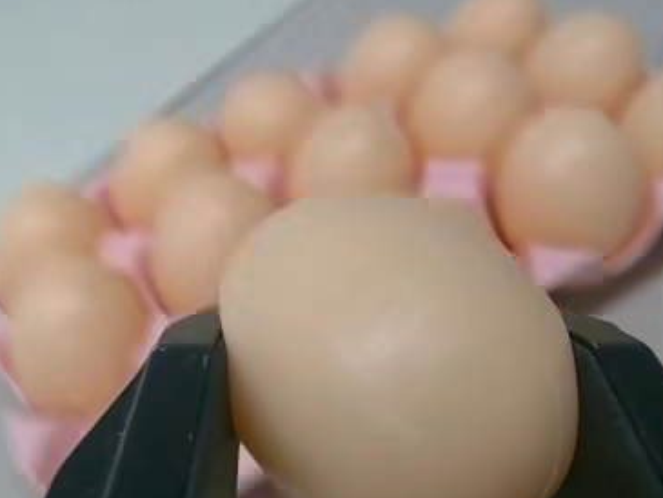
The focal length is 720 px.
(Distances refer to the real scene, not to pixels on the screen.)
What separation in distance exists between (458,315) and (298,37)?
0.995ft

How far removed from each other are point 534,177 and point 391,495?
13.2 cm

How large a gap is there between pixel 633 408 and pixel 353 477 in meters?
0.030

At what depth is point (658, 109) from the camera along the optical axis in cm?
20.6

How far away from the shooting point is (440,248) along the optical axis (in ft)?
0.282

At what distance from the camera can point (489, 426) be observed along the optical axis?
74 mm

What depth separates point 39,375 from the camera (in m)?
0.182

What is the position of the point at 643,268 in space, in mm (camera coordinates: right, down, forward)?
(94, 6, 218)

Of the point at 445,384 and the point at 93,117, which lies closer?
the point at 445,384

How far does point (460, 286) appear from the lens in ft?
0.267

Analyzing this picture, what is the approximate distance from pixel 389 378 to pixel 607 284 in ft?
0.528

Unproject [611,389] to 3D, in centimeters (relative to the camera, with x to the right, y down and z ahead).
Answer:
(3.0, 1.5, 7.7)

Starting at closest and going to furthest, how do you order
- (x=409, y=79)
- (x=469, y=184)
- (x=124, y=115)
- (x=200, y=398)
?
(x=200, y=398) → (x=469, y=184) → (x=409, y=79) → (x=124, y=115)

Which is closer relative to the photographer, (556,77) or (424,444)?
(424,444)

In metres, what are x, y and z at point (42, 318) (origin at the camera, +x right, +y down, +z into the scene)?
(-0.075, 0.018, 0.184)

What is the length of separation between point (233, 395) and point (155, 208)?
0.144 meters

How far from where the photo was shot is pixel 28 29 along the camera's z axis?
0.420 metres

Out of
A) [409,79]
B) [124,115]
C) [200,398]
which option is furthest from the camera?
[124,115]

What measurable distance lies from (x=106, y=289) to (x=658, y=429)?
0.151 m

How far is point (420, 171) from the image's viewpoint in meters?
0.214

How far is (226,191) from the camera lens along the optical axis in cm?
20.2

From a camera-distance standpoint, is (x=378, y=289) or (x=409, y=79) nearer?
(x=378, y=289)

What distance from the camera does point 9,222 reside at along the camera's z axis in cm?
21.4
